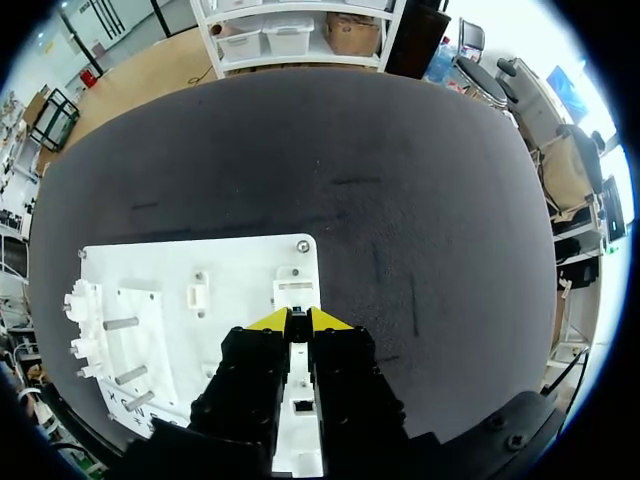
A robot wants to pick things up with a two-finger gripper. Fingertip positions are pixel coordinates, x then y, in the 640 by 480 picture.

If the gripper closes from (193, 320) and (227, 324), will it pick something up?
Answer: No

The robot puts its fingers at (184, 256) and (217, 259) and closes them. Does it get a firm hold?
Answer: No

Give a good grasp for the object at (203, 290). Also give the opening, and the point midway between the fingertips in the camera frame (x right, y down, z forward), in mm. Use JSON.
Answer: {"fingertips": [[182, 294], [219, 297]], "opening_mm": 34, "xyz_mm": [-86, 49, 147]}

